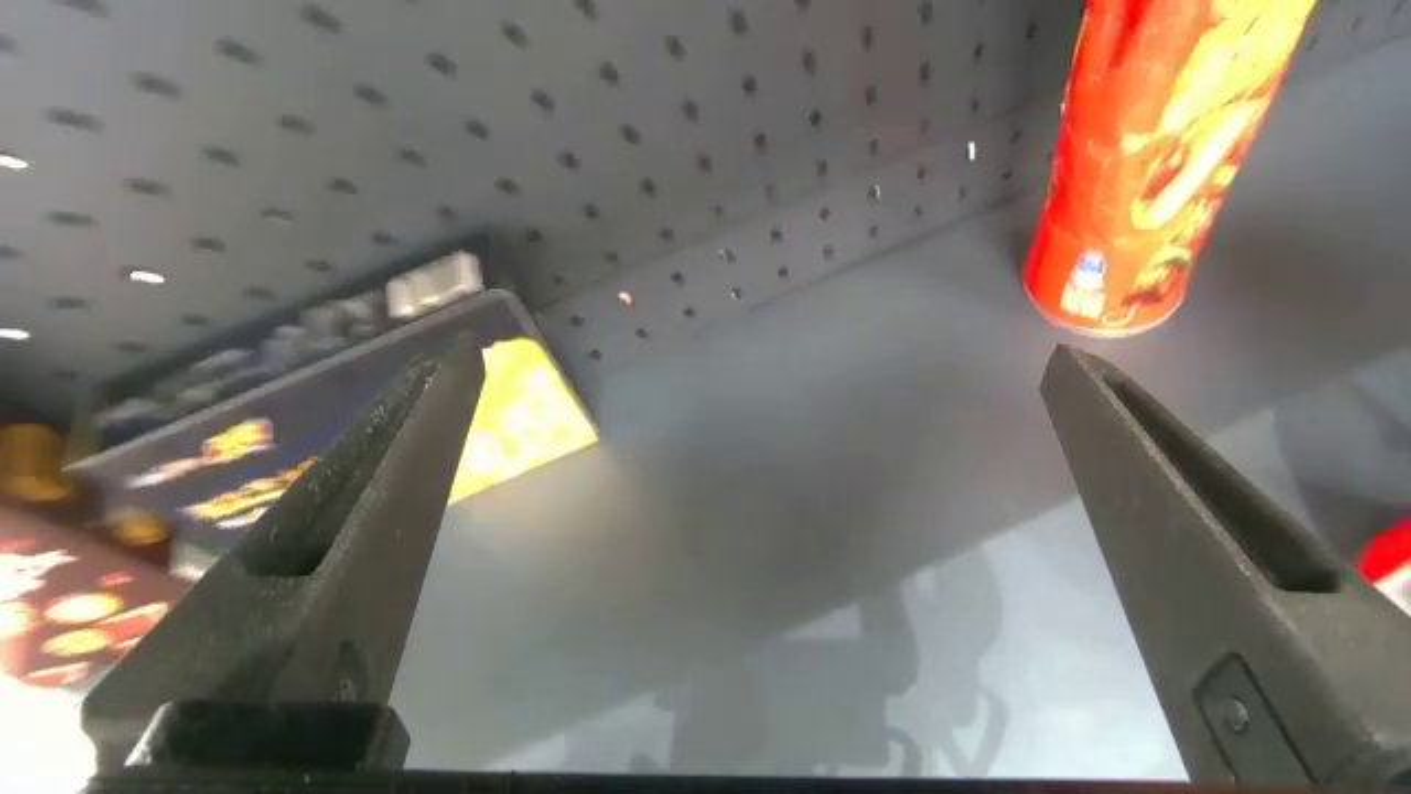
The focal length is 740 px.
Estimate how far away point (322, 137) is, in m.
0.232
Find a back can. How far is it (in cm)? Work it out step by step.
Pixel: (1156, 153)
Edges: (1061, 127), (1232, 176)
Apparent size = √((1232 - 1061)² + (176 - 127)²) = 178 px
Real size ≈ 6.3 cm
Distance = focal length × real size / apparent size = 740 × 6.3 / 178 = 26.2 cm
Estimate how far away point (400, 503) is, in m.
0.094
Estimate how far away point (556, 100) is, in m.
0.252
